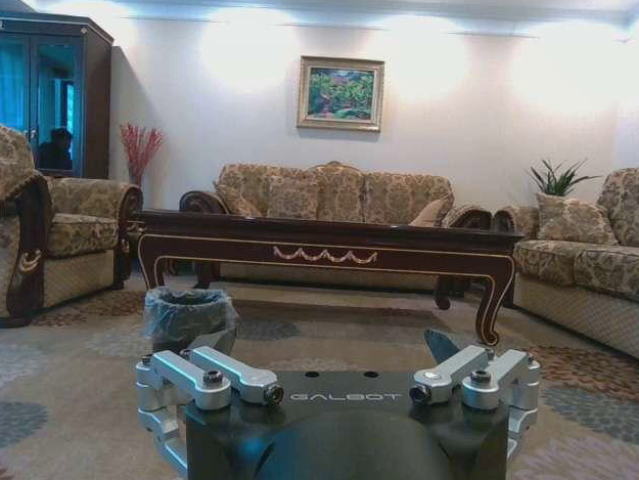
range to the spot at pixel column 359, row 135 (feet): 13
lens-to-spot at pixel column 227, row 119 distance (feet): 13
deeper object, the spot at pixel column 84, row 241 vs the spot at pixel column 112, row 100: spot at pixel column 112, row 100
measured depth of the spot at pixel column 331, row 162 (feet): 13
viewer distance to the spot at pixel column 522, row 159 (feet): 13
the spot at pixel column 116, row 67 depth from viewpoint (feet): 12
the spot at pixel column 522, row 159 to the spot at pixel column 227, row 119 dist (feet): 9
